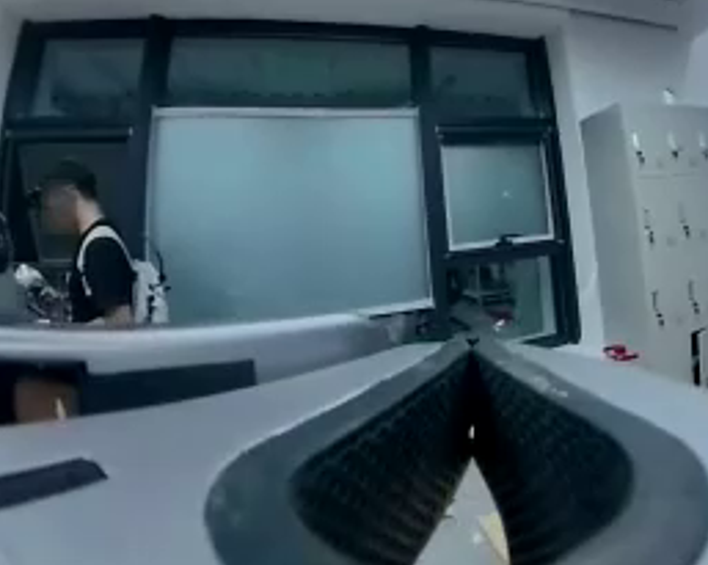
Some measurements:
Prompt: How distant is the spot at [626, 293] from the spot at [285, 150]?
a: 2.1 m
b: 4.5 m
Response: a

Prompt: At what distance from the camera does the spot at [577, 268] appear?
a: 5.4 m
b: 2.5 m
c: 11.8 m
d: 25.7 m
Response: b

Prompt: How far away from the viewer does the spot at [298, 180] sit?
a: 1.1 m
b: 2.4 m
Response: b

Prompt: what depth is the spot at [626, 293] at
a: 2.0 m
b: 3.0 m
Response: a

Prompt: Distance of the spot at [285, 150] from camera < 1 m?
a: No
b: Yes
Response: a

